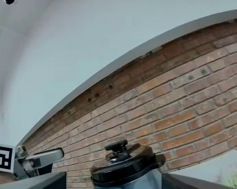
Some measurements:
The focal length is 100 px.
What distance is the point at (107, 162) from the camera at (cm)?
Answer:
roughly 28.5 cm
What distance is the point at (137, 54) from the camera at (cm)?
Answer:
roughly 60.9 cm
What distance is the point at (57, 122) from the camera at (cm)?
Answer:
roughly 88.5 cm
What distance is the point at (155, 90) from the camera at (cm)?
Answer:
roughly 59.5 cm
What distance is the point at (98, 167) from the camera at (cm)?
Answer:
roughly 27.0 cm
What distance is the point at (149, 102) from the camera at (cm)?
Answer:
roughly 59.4 cm
